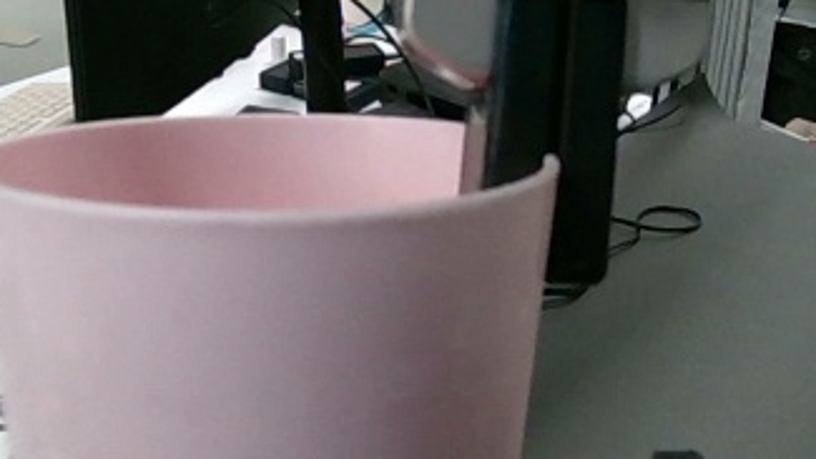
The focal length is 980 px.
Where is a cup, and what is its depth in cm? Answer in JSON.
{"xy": [259, 324], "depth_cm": 10.2}
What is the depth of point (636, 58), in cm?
16.5
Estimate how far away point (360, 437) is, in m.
0.11
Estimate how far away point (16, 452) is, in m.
0.12
